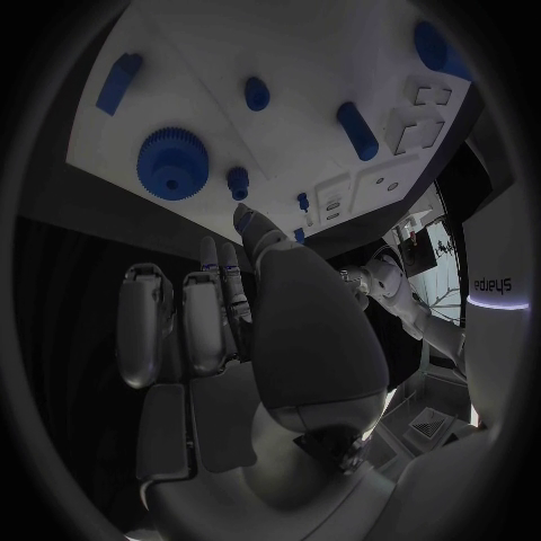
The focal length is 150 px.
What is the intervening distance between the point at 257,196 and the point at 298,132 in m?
0.09

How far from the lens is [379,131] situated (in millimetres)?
110

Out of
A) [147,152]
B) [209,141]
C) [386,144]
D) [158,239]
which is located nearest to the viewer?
[147,152]

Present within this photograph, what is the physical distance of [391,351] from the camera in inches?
39.55

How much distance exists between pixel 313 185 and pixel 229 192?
0.11m

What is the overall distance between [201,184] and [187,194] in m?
0.01

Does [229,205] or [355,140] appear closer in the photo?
[355,140]

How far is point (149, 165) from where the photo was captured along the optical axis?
0.275 feet

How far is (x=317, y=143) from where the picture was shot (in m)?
0.11

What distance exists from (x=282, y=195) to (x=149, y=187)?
15.5 centimetres

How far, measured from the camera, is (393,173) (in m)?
0.17

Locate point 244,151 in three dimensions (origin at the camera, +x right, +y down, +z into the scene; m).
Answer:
(-0.021, -0.086, 0.120)

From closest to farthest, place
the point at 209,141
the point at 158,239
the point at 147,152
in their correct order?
the point at 147,152, the point at 209,141, the point at 158,239

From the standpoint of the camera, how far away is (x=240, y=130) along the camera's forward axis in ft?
0.29

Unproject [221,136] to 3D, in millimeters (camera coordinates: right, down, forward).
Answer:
(-37, -86, 100)

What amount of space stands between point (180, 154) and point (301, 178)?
0.14 meters

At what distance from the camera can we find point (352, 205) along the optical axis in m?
0.25

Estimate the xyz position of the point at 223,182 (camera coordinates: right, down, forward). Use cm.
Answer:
(-4.6, -7.4, 14.5)

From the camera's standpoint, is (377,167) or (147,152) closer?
(147,152)

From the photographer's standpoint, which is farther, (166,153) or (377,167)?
(377,167)

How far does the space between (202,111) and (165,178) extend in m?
0.05

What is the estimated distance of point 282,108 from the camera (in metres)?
0.08

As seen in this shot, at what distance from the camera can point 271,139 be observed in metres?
0.10
